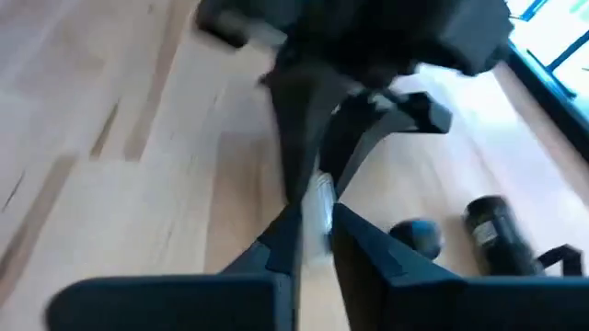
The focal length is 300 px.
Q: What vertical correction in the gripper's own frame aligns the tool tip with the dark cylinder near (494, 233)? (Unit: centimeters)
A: 5.5 centimeters down
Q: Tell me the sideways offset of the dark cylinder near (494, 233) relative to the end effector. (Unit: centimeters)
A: 12.2 centimeters right
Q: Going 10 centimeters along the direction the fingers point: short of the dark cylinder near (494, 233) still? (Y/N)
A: N
